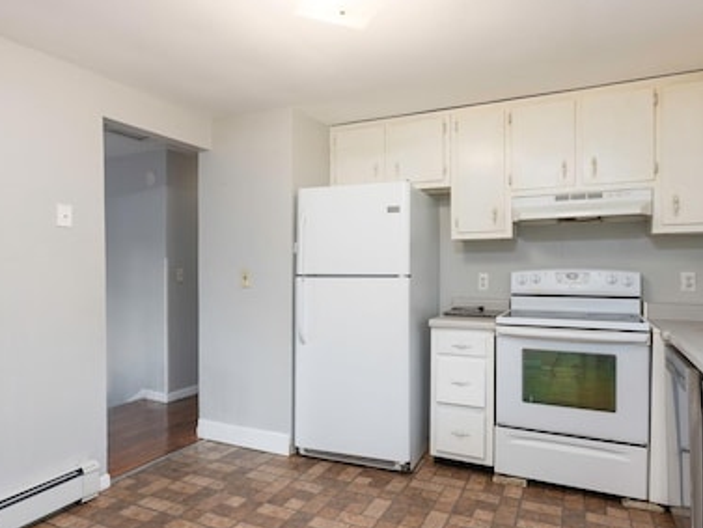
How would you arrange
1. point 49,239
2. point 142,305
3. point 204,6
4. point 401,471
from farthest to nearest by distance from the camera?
point 142,305 → point 401,471 → point 49,239 → point 204,6

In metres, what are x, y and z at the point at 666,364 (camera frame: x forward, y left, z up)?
(2.25, -1.50, -0.48)

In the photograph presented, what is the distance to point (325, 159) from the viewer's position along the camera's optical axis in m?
3.50

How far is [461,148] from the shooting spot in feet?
10.2

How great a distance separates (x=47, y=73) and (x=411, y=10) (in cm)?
179

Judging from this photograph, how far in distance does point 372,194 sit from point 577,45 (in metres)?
1.31

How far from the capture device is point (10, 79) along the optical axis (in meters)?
2.25

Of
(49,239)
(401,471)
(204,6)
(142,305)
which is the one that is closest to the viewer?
(204,6)

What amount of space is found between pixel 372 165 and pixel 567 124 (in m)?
1.27

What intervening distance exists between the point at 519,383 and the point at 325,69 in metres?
2.00

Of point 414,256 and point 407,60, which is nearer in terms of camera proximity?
point 407,60

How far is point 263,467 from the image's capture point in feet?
9.61

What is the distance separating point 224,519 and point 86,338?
1.17 metres

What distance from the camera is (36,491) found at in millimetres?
2290

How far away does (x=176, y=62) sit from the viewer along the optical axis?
2.47 metres

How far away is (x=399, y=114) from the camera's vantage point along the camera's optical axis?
3279mm

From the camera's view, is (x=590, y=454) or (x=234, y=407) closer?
(x=590, y=454)

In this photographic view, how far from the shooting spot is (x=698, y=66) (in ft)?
8.15

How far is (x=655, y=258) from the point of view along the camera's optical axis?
2921 mm

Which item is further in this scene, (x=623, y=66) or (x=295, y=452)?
(x=295, y=452)

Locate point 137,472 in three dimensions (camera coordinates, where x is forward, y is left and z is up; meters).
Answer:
(2.86, 1.26, -1.23)

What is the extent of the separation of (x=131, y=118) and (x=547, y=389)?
2796mm

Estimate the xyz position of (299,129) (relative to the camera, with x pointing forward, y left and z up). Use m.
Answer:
(3.20, 0.34, 0.89)
